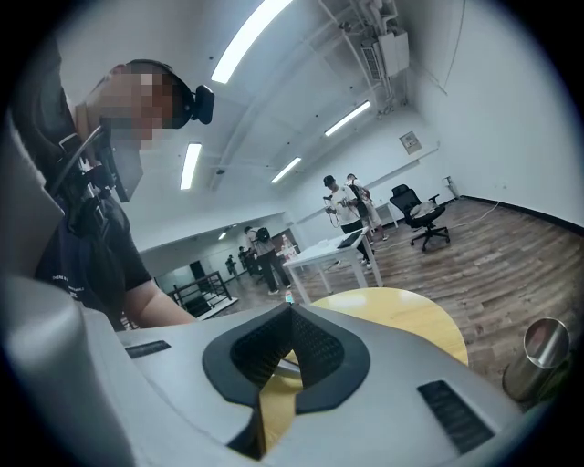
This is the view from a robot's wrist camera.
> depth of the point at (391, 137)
Estimated at 298 centimeters.
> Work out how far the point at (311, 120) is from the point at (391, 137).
They're about 236 centimeters apart.
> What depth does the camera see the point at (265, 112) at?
Roughly 240 centimeters.
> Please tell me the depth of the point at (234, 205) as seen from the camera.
473 centimeters, roughly.
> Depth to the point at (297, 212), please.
About 586 centimeters.
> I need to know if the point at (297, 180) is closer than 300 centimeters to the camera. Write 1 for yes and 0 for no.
0
